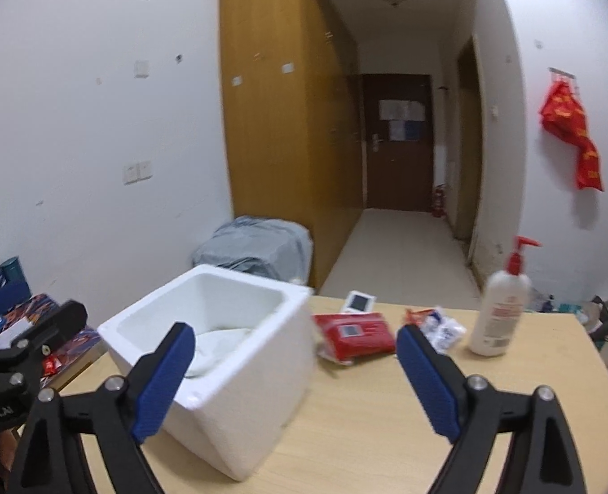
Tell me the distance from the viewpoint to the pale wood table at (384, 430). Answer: Around 10.7in.
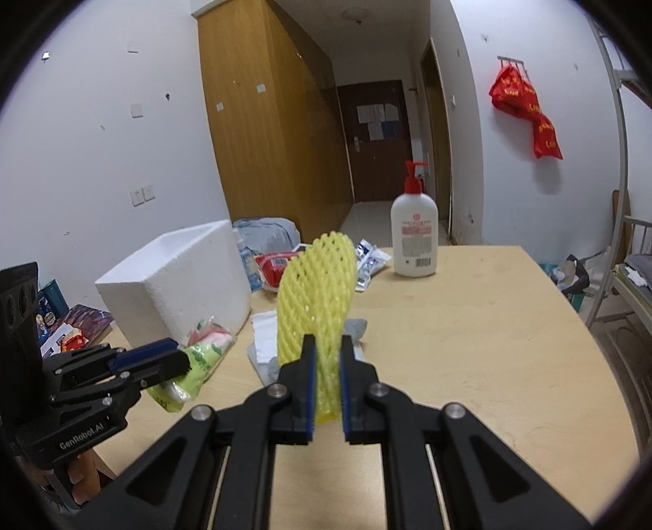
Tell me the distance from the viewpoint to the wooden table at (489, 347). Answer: Around 10.2in.
